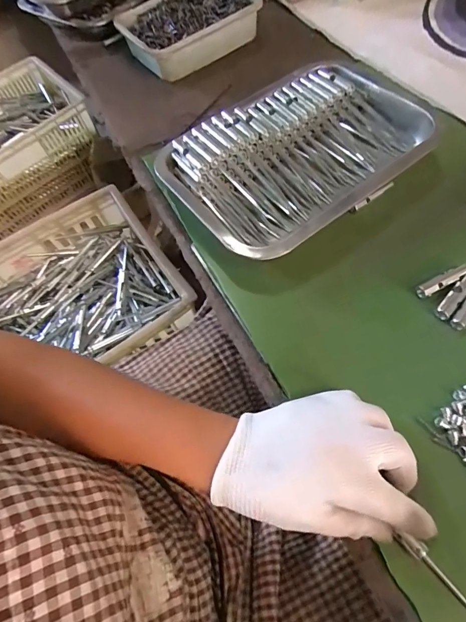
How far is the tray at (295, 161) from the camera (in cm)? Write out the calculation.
Edges: (198, 219), (393, 91)
Actual size ~ 24.0 cm
Size in the image = sqrt((393 - 198)**2 + (219 - 91)**2) = 233 px
Focal length ~ 380 px
Distance = focal length * actual size / size in the image = 380 * 24.0 / 233 = 39.1 cm
